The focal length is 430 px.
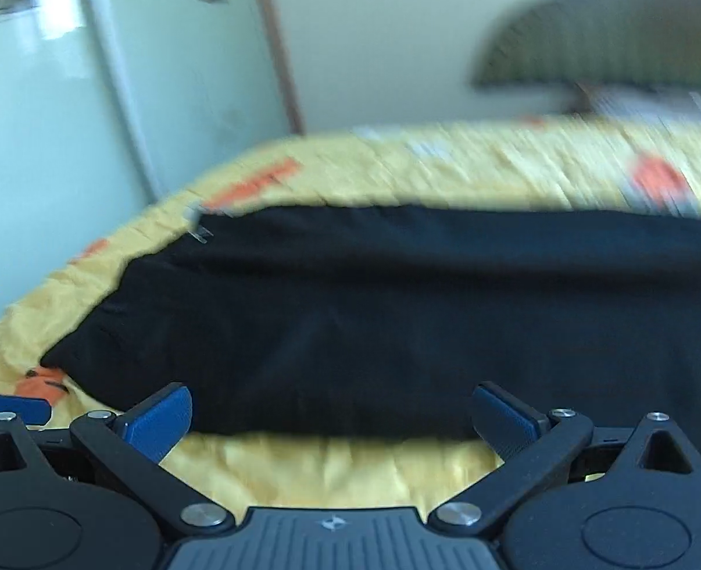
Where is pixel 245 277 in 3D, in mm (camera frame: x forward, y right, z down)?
(393, -97, -7)

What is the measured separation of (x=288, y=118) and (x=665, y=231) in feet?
5.140

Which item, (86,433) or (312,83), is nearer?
(86,433)

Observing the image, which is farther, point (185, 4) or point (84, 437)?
point (185, 4)

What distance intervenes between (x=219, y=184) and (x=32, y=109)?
0.550 meters

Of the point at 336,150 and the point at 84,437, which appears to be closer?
the point at 84,437

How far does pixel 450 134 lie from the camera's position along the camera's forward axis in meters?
0.764

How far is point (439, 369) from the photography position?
253 mm

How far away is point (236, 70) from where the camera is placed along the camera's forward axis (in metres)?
1.349

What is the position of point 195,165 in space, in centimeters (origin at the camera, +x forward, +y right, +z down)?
(121.0, -46.3, -35.8)

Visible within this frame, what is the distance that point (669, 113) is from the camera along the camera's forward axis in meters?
0.894

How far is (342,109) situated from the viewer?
163.1cm

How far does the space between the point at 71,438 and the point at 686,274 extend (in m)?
0.370

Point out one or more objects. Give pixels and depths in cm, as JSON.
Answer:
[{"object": "yellow bedspread", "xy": [454, 162], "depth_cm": 60.7}]

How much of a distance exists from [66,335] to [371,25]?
1.493 m

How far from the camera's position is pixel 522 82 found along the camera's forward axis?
4.192ft

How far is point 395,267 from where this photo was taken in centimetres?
35.1

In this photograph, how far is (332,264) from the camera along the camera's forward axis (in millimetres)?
370
